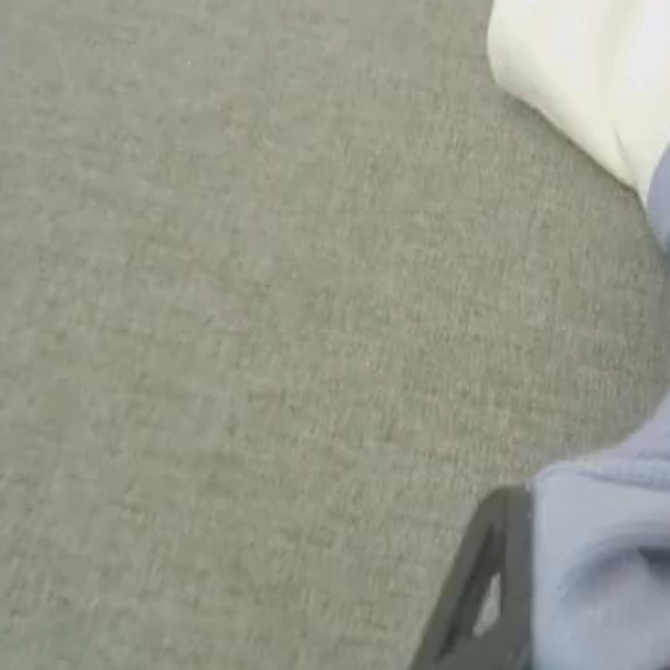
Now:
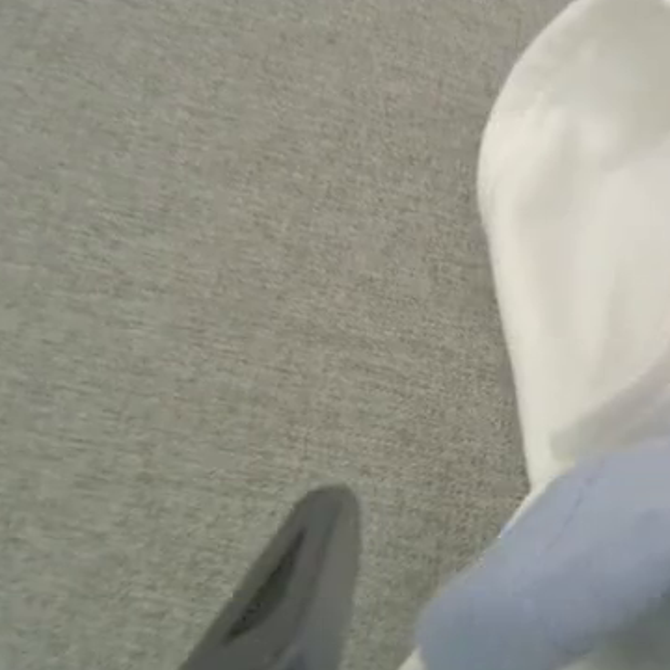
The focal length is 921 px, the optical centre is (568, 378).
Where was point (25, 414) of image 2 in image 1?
[254, 85]
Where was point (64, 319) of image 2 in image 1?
[275, 37]
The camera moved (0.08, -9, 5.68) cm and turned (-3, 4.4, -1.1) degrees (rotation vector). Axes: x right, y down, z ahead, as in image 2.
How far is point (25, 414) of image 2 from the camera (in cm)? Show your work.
Same point in image 1: (254, 85)
Lens distortion: small
With the camera's turn undone = (254, 85) rotated by (3, -4.4, 1.1) degrees = (172, 14)
Shift in y = 14 - 414 = -400 px
Pixels from centre = 14 - 378 = -364 px
Depth = (focal length · move down - pixels from centre · move ahead) / shift = (921 · (-9) - (-364) · 5.68) / (-400) = (-8289 - (-2067.52)) / (-400) = -6221.48 / (-400) = 15.6 cm
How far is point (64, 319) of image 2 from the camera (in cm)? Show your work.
Same point in image 1: (275, 37)
Lens distortion: small
With the camera's turn undone = (275, 37) rotated by (3, -4.4, 1.1) degrees = (195, -36)
Shift in y = -36 - 319 = -355 px
Pixels from centre = -36 - 378 = -414 px
Depth = (focal length · move down - pixels from centre · move ahead) / shift = (921 · (-9) - (-414) · 5.68) / (-355) = (-8289 - (-2351.52)) / (-355) = -5937.48 / (-355) = 16.7 cm
